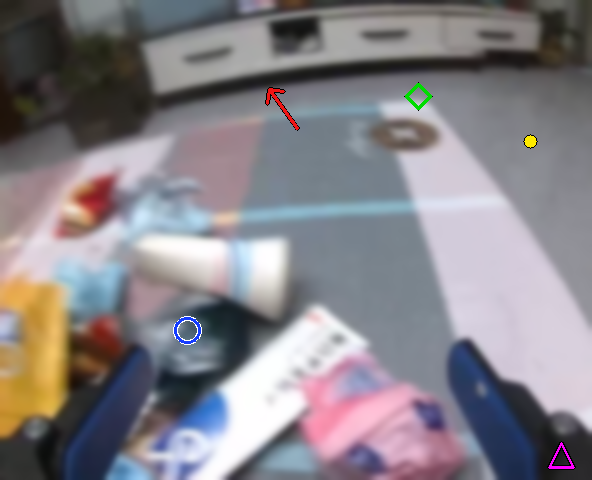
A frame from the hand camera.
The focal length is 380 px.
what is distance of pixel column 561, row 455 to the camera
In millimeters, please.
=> ~54 mm.
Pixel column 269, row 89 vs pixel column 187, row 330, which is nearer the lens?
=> Pixel column 187, row 330.
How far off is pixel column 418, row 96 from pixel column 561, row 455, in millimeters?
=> ~1668 mm.
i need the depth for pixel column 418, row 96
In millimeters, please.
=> ~1510 mm.
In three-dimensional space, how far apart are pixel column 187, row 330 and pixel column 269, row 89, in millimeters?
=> ~1744 mm.
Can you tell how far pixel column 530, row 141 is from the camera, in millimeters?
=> ~1157 mm.
